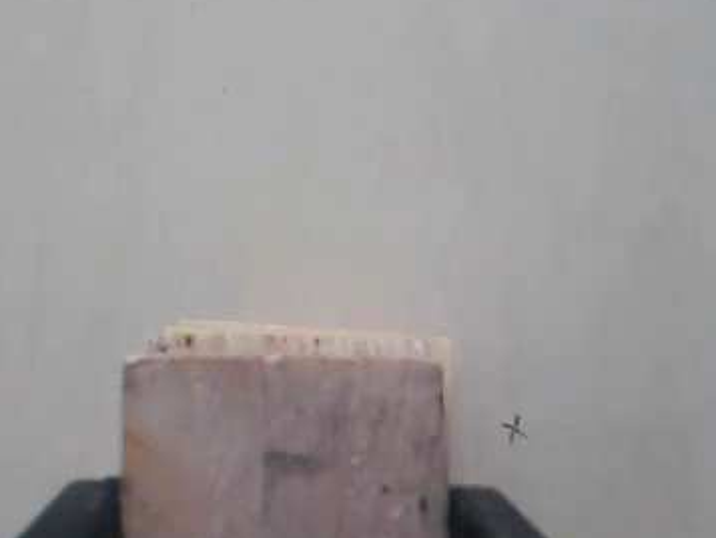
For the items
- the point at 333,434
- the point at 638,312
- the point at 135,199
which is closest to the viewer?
the point at 333,434

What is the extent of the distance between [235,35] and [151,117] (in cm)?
4.5

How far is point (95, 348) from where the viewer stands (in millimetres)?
355

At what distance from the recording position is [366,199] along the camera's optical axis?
359 mm

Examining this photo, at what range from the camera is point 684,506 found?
1.078 feet

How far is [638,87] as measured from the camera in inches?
14.17

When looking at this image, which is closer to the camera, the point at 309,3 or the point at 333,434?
the point at 333,434

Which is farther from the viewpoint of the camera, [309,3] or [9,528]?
[309,3]

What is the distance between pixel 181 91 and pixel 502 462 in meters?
0.180

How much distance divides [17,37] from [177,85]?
0.229 feet

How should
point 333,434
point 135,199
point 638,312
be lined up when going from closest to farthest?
point 333,434
point 638,312
point 135,199

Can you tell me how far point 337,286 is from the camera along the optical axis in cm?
35.3

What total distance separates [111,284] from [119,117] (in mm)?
65

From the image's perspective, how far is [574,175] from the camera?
0.355 meters

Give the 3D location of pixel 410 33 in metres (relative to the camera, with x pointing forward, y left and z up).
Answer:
(0.371, -0.019, 0.087)

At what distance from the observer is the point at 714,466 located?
13.02 inches

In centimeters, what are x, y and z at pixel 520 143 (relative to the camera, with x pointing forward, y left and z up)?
(35.9, -5.7, 4.5)

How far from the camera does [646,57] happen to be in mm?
362

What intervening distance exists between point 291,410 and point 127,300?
25.8 centimetres

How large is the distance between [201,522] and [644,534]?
258 millimetres

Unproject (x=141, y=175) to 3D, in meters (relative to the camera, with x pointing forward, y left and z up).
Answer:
(0.368, 0.082, 0.035)

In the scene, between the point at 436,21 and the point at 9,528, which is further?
the point at 436,21

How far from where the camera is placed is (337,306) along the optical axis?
35.1 centimetres
